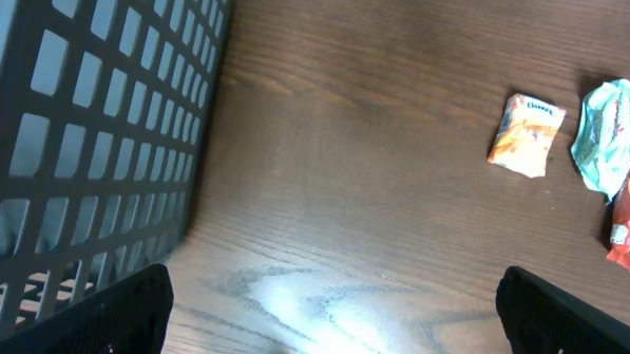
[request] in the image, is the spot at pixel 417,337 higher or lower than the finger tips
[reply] lower
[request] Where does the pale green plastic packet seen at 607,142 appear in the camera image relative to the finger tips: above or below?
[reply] above
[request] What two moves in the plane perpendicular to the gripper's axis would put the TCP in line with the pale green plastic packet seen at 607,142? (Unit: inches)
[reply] right: 10.5 inches, down: 2.0 inches
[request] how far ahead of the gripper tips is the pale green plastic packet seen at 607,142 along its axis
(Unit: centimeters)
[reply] about 23.3 centimeters
